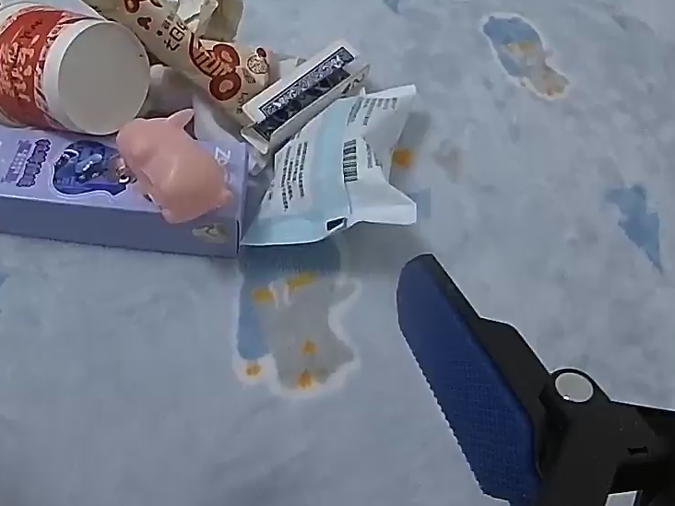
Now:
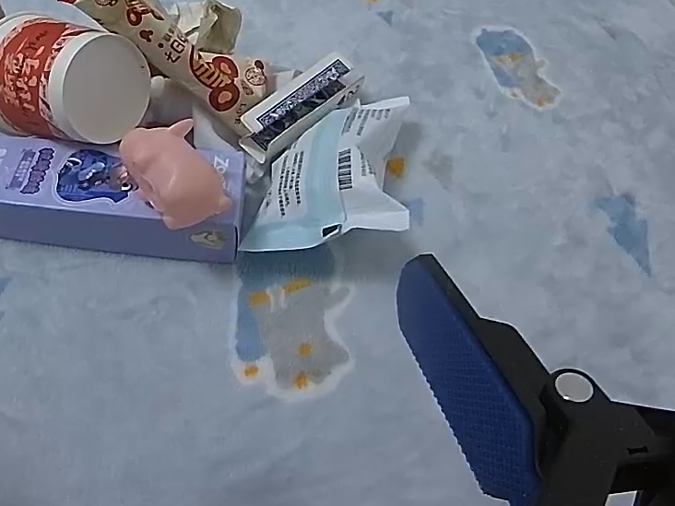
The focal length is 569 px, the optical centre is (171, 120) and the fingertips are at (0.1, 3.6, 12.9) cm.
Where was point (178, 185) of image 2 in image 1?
[177, 177]
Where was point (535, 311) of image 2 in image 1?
[546, 309]
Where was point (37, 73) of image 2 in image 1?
[32, 62]
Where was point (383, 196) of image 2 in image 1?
[389, 189]
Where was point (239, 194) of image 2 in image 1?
[241, 187]
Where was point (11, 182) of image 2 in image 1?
[7, 174]
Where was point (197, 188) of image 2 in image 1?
[198, 181]
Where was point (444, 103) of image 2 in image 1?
[453, 93]
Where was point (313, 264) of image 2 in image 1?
[318, 258]
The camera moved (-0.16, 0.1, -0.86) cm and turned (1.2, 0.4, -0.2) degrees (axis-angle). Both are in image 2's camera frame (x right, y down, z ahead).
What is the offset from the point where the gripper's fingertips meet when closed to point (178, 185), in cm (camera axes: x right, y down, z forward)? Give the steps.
In image 1: (177, 177)
Lens distortion: small
Corrected for the turn = (177, 177) rotated by (-1.2, -0.4, 0.2) degrees = (173, 189)
Parallax in x = 173 - 178 = -5 px, too small to triangulate
Estimated depth: about 22.4 cm
Right of the camera = (x - centre x) * depth / focal length = (178 - 171) * 22.4 / 569 = 0.3 cm
Down from the camera = (y - centre y) * depth / focal length = (185 - 120) * 22.4 / 569 = 2.6 cm
Offset = (right, down, depth) - fingertips = (0.3, 2.6, 22.4) - (0.1, 3.6, 12.9) = (0.2, -1.0, 9.5) cm
Would closing now pinch that exact spot? no
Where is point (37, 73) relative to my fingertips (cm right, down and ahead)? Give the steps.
In image 1: (32, 62)
Lens distortion: small
Corrected for the turn = (32, 62) rotated by (-1.2, -0.4, 0.2) degrees = (28, 73)
Parallax in x = 28 - 37 = -9 px, too small to triangulate
Estimated depth: about 26.3 cm
Right of the camera: about -6.4 cm
Down from the camera: about -2.2 cm
Offset = (right, down, depth) - fingertips = (-6.4, -2.2, 26.3) - (0.1, 3.6, 12.9) = (-6.5, -5.8, 13.4) cm
Would closing now pinch that exact spot? no
